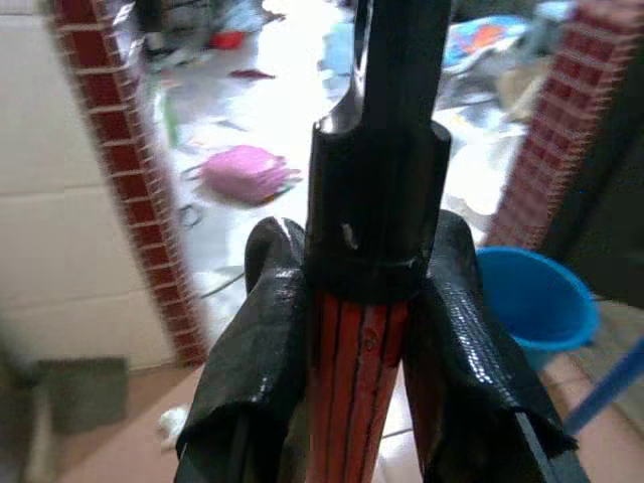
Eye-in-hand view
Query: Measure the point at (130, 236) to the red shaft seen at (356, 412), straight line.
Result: About 27.7 in.
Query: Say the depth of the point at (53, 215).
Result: About 25.5 in.
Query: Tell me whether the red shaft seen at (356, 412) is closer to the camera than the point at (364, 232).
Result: No.
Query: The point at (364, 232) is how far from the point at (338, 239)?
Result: About 0.2 in.
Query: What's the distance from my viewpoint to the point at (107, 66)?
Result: About 21.0 in.
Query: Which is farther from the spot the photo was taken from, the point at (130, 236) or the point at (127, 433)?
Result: The point at (127, 433).
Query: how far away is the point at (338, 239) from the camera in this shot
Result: About 2.7 in.
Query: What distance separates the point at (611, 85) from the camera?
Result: About 31.0 in.
